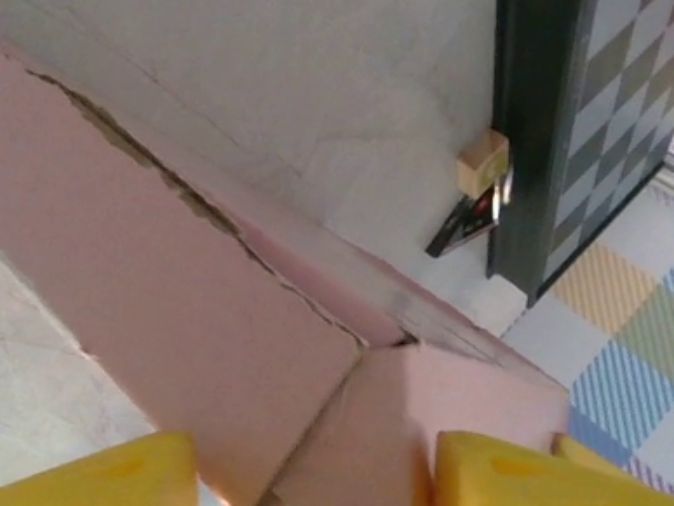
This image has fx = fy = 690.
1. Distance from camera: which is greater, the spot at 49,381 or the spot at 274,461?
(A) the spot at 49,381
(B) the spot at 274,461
(A) the spot at 49,381
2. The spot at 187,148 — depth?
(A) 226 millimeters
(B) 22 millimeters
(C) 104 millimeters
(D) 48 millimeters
(A) 226 millimeters
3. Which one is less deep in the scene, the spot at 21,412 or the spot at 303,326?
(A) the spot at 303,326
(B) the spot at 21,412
(A) the spot at 303,326
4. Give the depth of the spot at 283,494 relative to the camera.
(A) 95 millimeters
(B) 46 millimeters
(A) 95 millimeters
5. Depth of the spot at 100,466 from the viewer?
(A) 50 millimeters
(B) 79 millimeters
(B) 79 millimeters
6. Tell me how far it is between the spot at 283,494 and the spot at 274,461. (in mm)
6 millimeters
